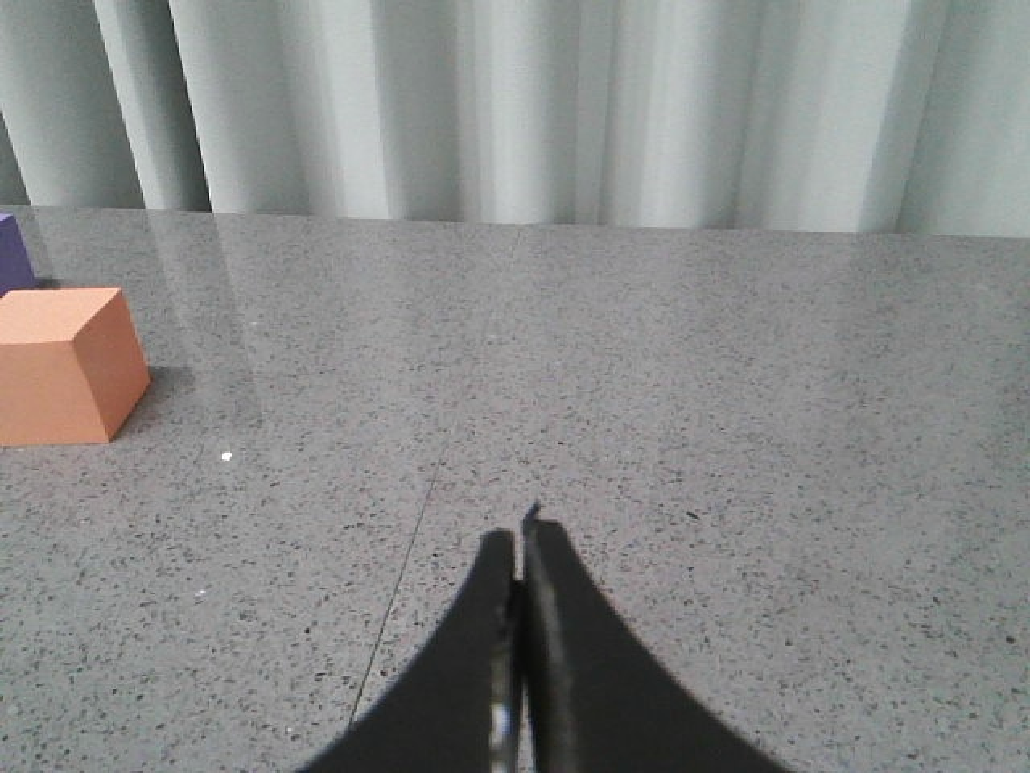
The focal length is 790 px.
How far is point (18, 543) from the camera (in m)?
0.352
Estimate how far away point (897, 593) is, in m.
0.314
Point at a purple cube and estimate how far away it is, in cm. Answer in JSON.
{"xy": [16, 272], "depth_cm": 54.3}
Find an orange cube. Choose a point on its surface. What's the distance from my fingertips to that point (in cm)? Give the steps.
Where the fingertips would meet: at (526, 583), depth ≈ 11.7 cm
Orange cube: at (73, 366), depth ≈ 38.7 cm
Forward = object depth - fingertip depth = 38.7 - 11.7 = 27.0 cm
Right of the fingertips ≈ -21.9 cm
Down from the fingertips ≈ -3.3 cm
Total distance = √(forward² + right² + down²) = √(27.0² + (-21.9)² + (-3.3)²) = 34.9 cm
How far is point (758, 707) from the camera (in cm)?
27.1
